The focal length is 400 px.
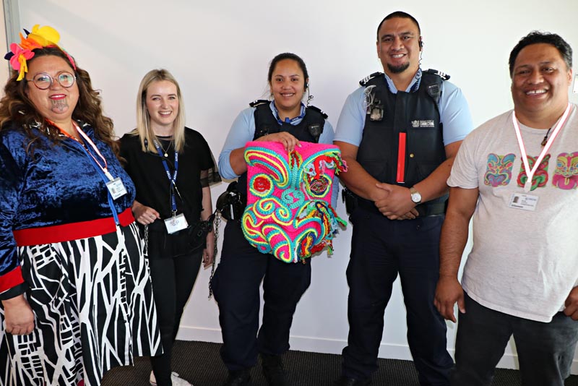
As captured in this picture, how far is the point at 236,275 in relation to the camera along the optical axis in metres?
2.34

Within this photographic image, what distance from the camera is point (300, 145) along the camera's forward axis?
6.98 feet

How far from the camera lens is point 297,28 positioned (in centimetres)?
285

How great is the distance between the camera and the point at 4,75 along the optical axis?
10.0ft

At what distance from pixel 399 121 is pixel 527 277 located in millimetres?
1064

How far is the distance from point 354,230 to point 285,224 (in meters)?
0.59

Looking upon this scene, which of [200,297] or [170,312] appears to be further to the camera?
[200,297]

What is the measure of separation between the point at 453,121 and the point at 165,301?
1.90 m

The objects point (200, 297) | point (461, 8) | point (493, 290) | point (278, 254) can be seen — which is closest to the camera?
point (493, 290)

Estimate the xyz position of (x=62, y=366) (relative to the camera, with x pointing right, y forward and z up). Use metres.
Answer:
(-0.98, 1.72, -0.75)

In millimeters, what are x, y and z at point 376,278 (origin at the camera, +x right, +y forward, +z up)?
(522, 2365, -509)

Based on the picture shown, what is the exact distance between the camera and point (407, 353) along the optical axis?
3041 mm

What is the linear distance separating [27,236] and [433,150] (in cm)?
204

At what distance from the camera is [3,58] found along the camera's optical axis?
3.05 metres

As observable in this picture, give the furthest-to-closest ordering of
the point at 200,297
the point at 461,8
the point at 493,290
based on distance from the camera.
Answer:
the point at 200,297, the point at 461,8, the point at 493,290

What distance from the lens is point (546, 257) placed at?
4.95 ft

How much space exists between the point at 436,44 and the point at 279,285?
6.40 ft

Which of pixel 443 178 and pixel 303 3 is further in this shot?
pixel 303 3

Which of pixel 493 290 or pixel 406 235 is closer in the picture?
pixel 493 290

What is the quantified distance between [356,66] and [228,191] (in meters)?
1.32

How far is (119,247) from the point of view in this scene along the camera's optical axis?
187 centimetres

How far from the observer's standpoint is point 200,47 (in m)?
2.96

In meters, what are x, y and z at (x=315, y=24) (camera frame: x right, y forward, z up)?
(0.19, 2.82, 1.19)
